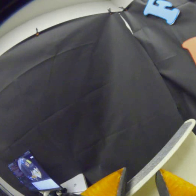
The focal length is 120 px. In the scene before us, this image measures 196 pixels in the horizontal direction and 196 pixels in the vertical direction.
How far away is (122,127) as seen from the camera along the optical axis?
2.490 feet

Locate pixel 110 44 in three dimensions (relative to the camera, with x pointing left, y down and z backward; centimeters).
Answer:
(-5.7, -46.4, -84.7)

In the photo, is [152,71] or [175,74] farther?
[152,71]

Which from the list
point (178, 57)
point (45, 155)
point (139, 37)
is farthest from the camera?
point (139, 37)

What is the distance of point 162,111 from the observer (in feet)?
2.489

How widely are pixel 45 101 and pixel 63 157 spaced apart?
0.459m

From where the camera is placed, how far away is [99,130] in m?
0.769

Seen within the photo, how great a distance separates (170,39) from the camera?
648mm

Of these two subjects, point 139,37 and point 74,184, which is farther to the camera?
point 139,37

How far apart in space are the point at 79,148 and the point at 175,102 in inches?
31.90

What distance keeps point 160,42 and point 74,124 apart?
0.886 meters

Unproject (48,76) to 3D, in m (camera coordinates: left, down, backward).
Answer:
(0.378, -0.185, -0.825)

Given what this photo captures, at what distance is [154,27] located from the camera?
71.9cm

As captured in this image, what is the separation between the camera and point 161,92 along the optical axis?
77.9cm

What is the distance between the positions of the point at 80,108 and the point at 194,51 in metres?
0.834

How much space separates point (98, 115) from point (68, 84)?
0.323m

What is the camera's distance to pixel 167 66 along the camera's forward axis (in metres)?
0.746

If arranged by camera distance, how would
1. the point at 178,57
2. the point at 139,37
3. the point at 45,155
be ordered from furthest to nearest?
1. the point at 139,37
2. the point at 45,155
3. the point at 178,57

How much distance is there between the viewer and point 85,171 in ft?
2.415

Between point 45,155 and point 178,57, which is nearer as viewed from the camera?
point 178,57

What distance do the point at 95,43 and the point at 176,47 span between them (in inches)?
22.70

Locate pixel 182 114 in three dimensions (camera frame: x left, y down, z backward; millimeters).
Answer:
(-645, 138, -757)

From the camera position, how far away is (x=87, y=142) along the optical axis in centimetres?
76.3
